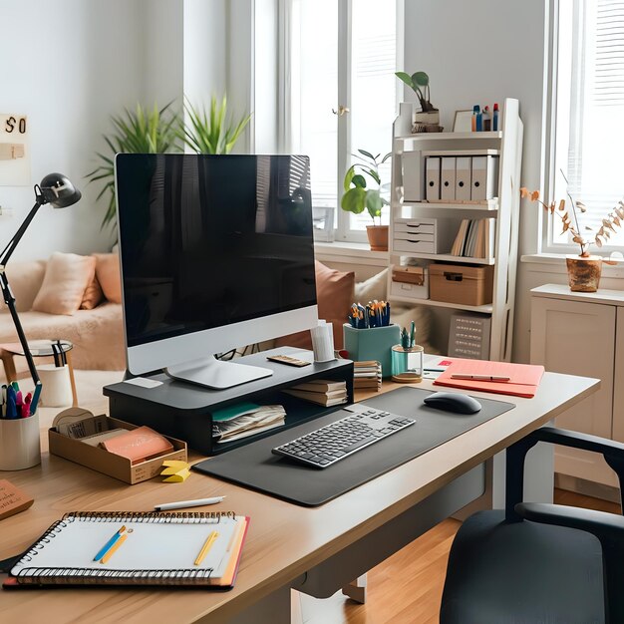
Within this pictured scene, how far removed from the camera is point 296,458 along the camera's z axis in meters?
1.45

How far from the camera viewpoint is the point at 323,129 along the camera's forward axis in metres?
4.72

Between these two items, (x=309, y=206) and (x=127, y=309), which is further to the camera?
(x=309, y=206)

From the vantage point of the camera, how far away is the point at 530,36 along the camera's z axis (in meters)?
3.50

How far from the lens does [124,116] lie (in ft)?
17.1

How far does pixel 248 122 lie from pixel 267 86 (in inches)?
10.5

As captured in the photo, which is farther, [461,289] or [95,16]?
[95,16]

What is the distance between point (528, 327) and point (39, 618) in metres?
3.03

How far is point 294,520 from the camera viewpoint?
1.21 m

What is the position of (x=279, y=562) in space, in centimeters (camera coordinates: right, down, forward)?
(-5, 35, 108)

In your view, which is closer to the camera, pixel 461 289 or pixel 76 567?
pixel 76 567

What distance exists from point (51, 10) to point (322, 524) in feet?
14.8

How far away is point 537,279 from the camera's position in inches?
141

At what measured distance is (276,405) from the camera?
174 cm

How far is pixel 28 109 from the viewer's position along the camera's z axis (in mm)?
4723

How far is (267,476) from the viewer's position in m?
1.38

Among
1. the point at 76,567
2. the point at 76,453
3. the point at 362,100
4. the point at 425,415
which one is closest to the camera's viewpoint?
the point at 76,567

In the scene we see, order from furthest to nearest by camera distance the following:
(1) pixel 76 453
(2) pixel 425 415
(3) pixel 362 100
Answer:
1. (3) pixel 362 100
2. (2) pixel 425 415
3. (1) pixel 76 453

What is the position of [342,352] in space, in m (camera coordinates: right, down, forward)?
(0.08, 0.11, 2.04)

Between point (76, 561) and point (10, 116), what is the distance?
13.6 ft

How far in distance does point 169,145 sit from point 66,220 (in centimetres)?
84

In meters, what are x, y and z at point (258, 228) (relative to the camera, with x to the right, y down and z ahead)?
(-0.12, -0.19, 1.77)

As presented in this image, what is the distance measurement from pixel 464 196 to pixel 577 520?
2.37 m
